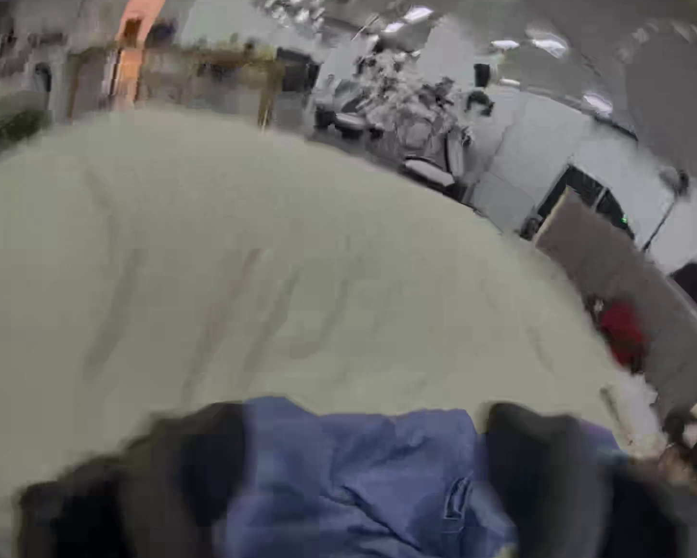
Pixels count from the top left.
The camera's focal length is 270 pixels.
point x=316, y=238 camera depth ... 0.411 meters
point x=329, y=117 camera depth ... 3.157 meters
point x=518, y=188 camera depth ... 2.594 meters
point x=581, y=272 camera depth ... 0.925 meters
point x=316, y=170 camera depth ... 0.679 meters
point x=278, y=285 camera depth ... 0.300 meters
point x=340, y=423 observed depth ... 0.199 meters
